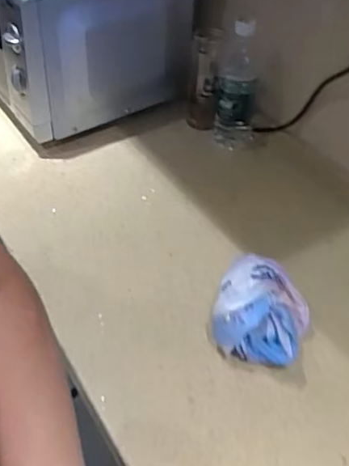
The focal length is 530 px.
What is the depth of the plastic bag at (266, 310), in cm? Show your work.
Edges: (259, 255), (260, 365)
Real size ≈ 12.7 cm
Apparent size = √((260 - 259)² + (365 - 255)²) = 110 px
Distance = focal length × real size / apparent size = 530 × 12.7 / 110 = 61.2 cm
